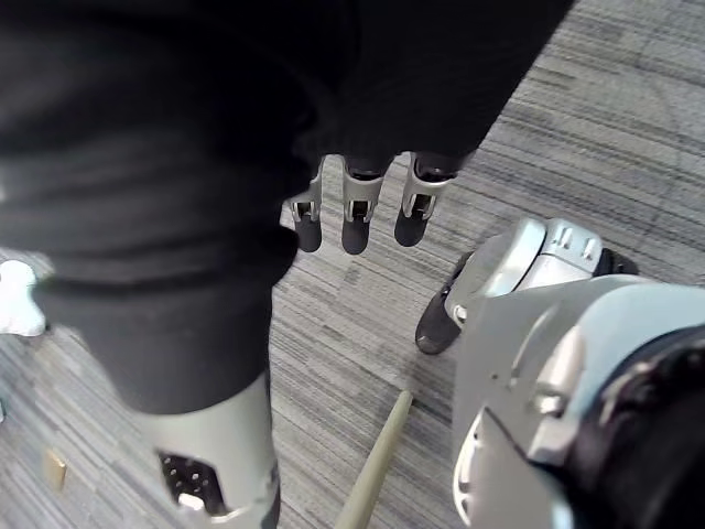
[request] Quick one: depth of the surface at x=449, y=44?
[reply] approximately 56 mm
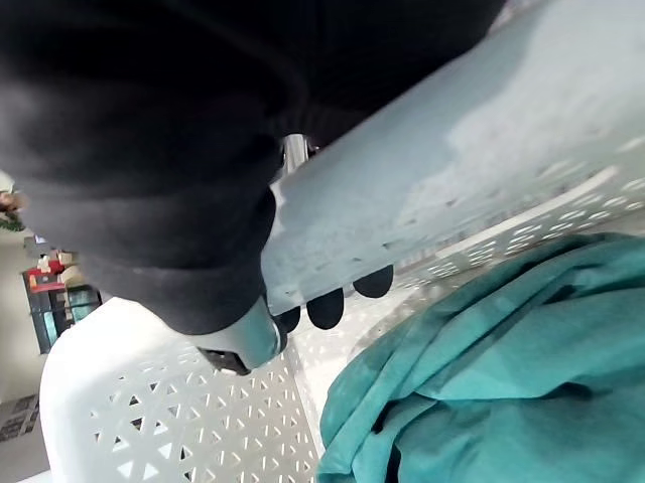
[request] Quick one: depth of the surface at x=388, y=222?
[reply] approximately 78 mm
